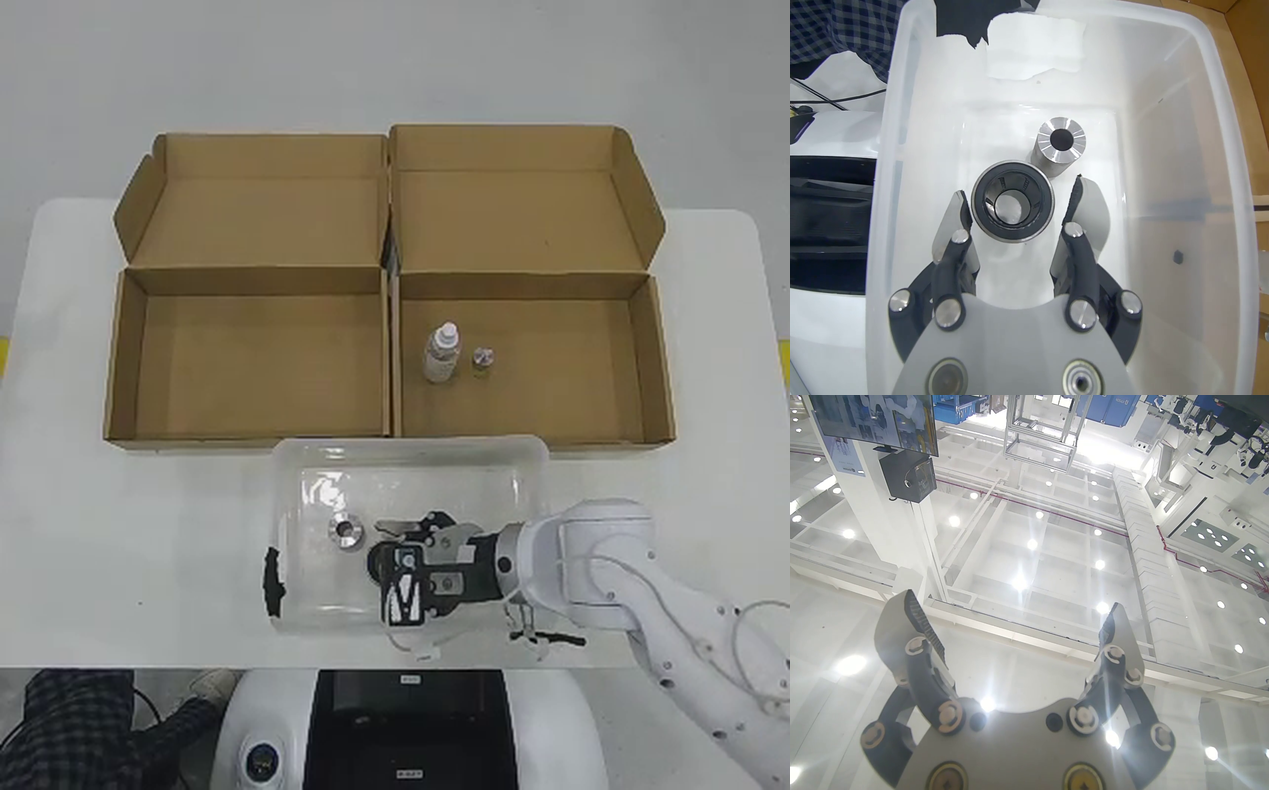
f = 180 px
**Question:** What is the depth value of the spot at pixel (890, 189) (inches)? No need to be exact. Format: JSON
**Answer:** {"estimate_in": 3}

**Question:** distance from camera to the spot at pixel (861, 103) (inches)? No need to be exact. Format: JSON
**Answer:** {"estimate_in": 30}

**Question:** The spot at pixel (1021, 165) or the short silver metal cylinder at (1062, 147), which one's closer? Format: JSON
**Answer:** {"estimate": "spot at pixel (1021, 165)"}

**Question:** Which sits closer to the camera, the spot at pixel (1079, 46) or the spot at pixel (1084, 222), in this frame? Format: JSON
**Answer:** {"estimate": "spot at pixel (1084, 222)"}

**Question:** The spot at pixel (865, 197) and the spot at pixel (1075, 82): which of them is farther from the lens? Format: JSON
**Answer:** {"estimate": "spot at pixel (865, 197)"}

